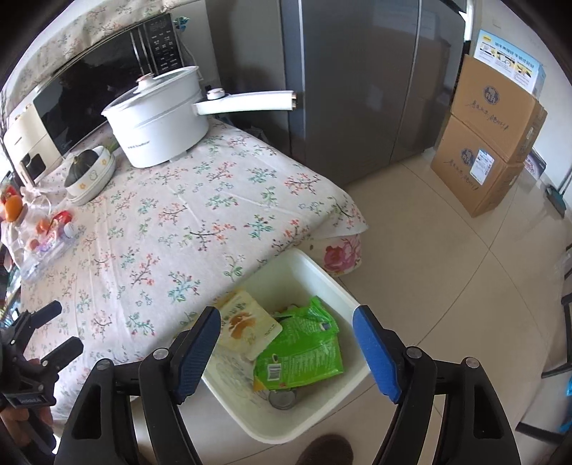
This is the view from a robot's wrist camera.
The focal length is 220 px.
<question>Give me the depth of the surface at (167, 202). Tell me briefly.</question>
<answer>33.8 centimetres.</answer>
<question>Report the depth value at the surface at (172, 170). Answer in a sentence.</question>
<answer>I'd estimate 39.0 centimetres.</answer>
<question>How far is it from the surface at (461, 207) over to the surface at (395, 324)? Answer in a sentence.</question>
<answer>They're about 62.0 centimetres apart.</answer>
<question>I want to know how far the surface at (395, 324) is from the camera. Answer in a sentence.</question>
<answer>It's about 50.7 centimetres away.</answer>
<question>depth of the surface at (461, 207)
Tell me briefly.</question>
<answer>About 70.1 centimetres from the camera.</answer>
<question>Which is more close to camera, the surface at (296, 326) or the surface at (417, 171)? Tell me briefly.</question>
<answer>Going with the surface at (296, 326).</answer>
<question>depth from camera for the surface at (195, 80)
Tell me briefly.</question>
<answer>Maybe 32.6 centimetres.</answer>
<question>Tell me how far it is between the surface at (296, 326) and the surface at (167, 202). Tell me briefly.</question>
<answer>approx 31.3 centimetres</answer>
